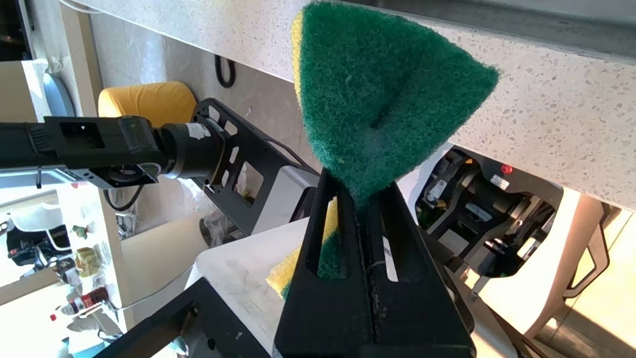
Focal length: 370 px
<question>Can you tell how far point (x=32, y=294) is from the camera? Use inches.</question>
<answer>137</answer>
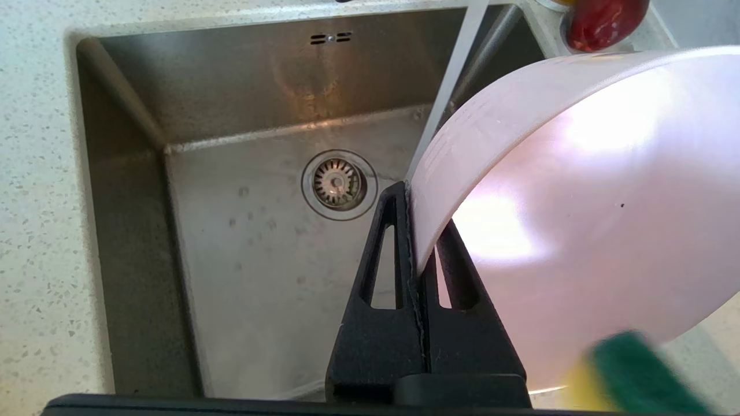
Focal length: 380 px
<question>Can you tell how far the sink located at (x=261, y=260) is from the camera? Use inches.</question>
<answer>21</answer>
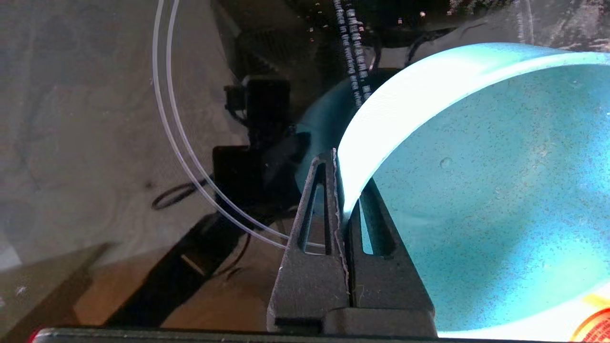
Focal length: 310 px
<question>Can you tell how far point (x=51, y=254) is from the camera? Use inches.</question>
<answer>7</answer>
